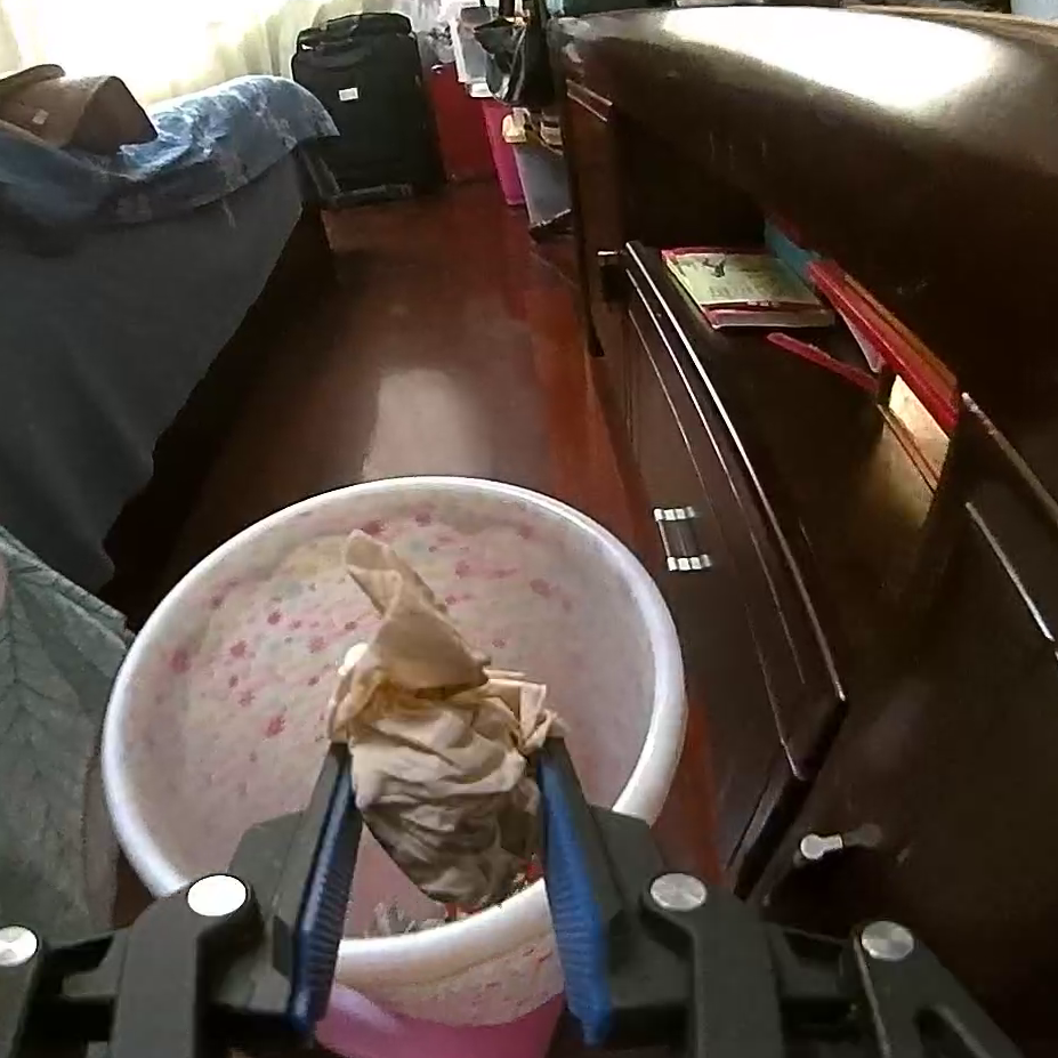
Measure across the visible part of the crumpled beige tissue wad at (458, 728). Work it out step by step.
Physical size ≈ 3.7 cm
Edges: (331, 718), (546, 735)
Apparent size = √((546 − 331)² + (735 − 718)²) = 216 px
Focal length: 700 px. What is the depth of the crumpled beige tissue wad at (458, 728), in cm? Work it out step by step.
Depth = focal length × physical size ÷ apparent size = 700 × 3.7 ÷ 216 = 12.0 cm
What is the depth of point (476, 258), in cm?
174.1
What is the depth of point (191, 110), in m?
1.036
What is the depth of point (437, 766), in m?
0.109
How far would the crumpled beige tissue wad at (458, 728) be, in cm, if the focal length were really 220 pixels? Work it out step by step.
Depth = focal length × physical size ÷ apparent size = 220 × 3.7 ÷ 216 = 3.8 cm
